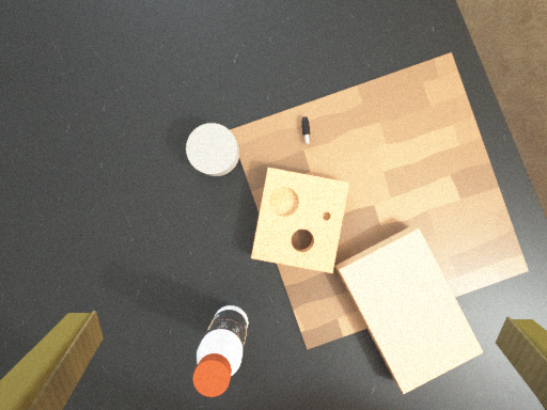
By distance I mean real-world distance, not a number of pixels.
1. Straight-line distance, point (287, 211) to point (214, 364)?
0.176 meters.
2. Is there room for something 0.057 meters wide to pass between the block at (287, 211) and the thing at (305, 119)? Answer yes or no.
No.
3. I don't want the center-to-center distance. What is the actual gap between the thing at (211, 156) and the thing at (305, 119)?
0.077 meters.
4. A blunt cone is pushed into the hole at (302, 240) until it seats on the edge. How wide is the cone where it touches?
0.026 meters.
